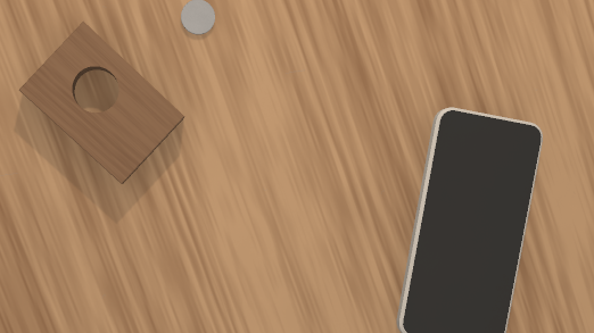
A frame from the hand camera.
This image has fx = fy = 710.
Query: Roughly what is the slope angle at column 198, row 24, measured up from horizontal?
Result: about 0 deg
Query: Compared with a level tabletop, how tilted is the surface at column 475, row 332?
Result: about 0 deg
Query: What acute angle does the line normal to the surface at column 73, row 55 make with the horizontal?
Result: about 90 deg
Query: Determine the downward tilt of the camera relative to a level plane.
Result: about 79 deg
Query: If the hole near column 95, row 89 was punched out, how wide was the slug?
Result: about 2.7 centimetres
